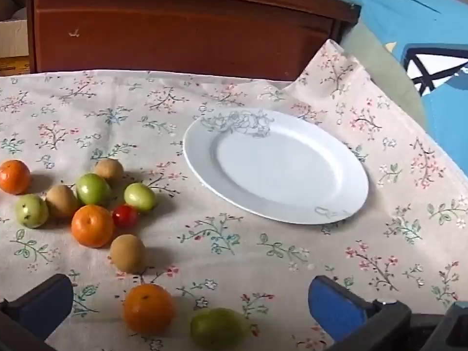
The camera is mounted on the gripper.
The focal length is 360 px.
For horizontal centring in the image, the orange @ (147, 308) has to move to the right.
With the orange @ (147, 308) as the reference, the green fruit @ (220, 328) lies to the right in the picture.
